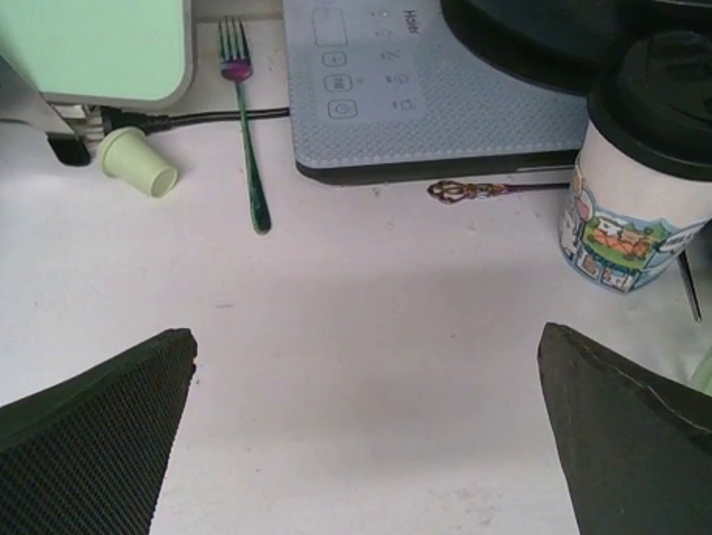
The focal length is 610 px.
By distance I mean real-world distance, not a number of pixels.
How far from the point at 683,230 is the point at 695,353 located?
74 millimetres

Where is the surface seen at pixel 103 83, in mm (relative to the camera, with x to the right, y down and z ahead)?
(-155, -113, 376)

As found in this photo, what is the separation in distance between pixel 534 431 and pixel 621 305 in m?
0.099

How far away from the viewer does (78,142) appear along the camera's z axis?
40.9cm

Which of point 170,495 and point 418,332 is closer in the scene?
point 170,495

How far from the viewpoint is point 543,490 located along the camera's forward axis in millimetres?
286

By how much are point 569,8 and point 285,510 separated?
28.7 cm

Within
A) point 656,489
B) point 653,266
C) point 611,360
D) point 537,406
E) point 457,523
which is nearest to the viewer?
point 656,489

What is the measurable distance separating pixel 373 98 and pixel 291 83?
0.055 meters

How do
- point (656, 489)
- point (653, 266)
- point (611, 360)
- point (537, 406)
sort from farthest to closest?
point (653, 266) → point (537, 406) → point (611, 360) → point (656, 489)

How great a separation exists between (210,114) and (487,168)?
0.202 meters

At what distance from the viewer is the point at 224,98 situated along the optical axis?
18.10 inches

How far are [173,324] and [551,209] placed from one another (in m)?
0.244

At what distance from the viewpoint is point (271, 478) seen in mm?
289

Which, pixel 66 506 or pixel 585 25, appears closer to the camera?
pixel 66 506

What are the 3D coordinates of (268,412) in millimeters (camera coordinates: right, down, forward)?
(-44, 73, 308)

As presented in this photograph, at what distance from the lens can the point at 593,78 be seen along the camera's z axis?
371 millimetres

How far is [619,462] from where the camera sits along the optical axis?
101 millimetres

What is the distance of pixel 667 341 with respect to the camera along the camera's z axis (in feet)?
1.098

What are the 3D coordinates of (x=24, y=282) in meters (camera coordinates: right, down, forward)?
(-0.193, 0.009, 0.356)

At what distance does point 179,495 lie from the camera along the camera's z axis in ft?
0.931

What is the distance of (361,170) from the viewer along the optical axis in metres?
0.357

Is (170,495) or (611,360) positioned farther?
(170,495)
